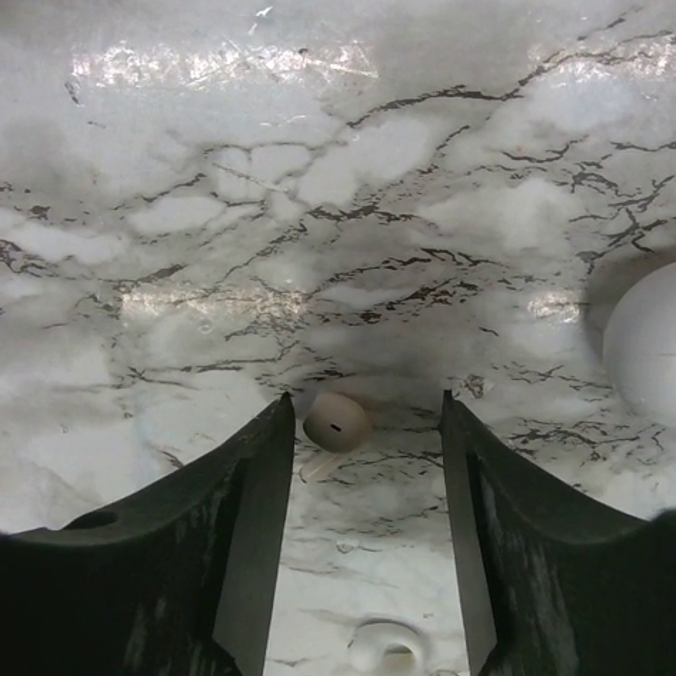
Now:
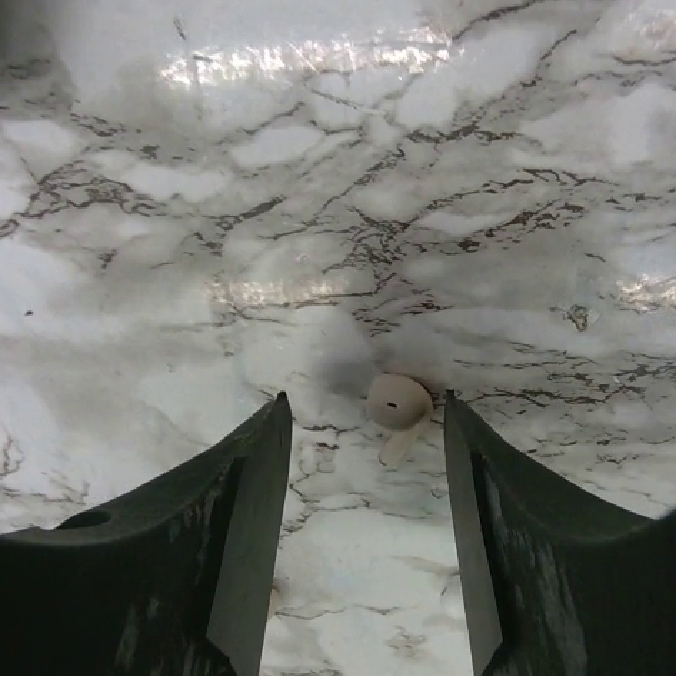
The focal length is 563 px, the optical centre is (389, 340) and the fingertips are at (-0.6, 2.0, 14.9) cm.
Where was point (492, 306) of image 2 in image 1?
[392, 374]
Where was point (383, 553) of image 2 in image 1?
[291, 607]
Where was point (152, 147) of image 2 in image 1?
[42, 208]
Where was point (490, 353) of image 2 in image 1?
[392, 418]
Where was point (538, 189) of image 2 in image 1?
[435, 267]
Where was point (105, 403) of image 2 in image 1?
out of view
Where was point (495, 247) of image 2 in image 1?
[395, 320]
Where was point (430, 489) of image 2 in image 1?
[336, 545]
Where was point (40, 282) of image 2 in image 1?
out of view
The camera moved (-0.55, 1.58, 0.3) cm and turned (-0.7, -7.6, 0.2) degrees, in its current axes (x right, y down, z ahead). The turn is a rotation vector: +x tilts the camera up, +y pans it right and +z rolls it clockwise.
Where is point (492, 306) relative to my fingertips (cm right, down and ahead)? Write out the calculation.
Same point in image 1: (392, 374)
Lens distortion: small
With the camera's turn undone = (392, 374) rotated by (0.7, 7.6, -0.2) degrees = (467, 367)
Parallax in y = 367 - 306 = 61 px
Pixels from centre = 367 - 340 = 27 px
Depth = (focal length * move down - pixels from centre * move ahead) / parallax = (563 * 1.58 - 27 * 0.3) / 61 = (889.54 - 8.1) / 61 = 881.44 / 61 = 14.4 cm
Right of the camera = (x - centre x) * depth / focal length = (492 - 389) * 14.4 / 563 = 2.6 cm
Down from the camera = (y - centre y) * depth / focal length = (306 - 340) * 14.4 / 563 = -0.9 cm
Offset = (right, down, depth) - fingertips = (2.6, -0.9, 14.4) - (-0.6, 2.0, 14.9) = (3.2, -2.9, -0.5) cm
Would the fingertips close on that exact spot? no
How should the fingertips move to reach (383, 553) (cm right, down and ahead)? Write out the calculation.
Same point in image 1: (291, 607)
Lens distortion: small
With the camera's turn undone = (291, 607) rotated by (0.7, 7.6, -0.2) degrees = (368, 595)
Parallax in y = 595 - 553 = 42 px
Pixels from centre = 595 - 340 = 255 px
Depth = (focal length * move down - pixels from centre * move ahead) / parallax = (563 * 1.58 - 255 * 0.3) / 42 = (889.54 - 76.5) / 42 = 813.04 / 42 = 19.4 cm
Right of the camera = (x - centre x) * depth / focal length = (383 - 389) * 19.4 / 563 = -0.2 cm
Down from the camera = (y - centre y) * depth / focal length = (553 - 340) * 19.4 / 563 = 7.3 cm
Offset = (right, down, depth) - fingertips = (-0.2, 7.3, 19.4) - (-0.6, 2.0, 14.9) = (0.4, 5.3, 4.5) cm
Would the fingertips close on that exact spot? no
